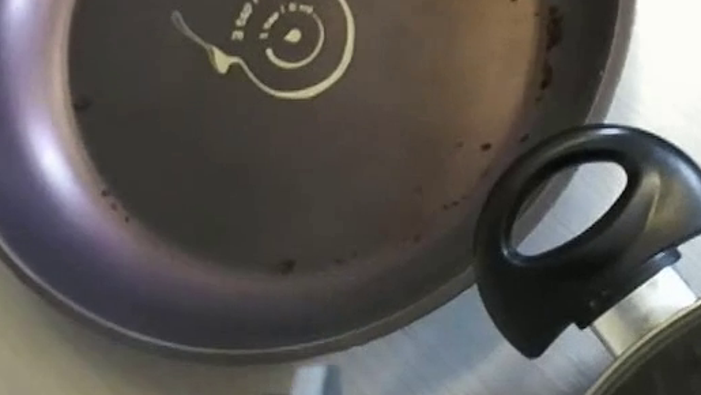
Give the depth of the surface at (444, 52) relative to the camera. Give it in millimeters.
The surface at (444, 52) sits about 462 mm away.

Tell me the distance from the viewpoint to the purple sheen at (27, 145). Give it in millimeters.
Approximately 492 mm.

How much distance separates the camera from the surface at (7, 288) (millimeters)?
Approximately 508 mm.

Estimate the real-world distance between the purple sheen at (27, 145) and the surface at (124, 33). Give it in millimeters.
Straight line: 72 mm.

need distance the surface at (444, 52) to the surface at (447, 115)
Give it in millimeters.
Just about 30 mm.

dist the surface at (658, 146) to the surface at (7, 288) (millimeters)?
Approximately 335 mm.

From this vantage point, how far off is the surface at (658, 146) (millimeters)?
The depth is 318 mm.

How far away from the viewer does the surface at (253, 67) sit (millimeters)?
Somewhere near 487 mm.

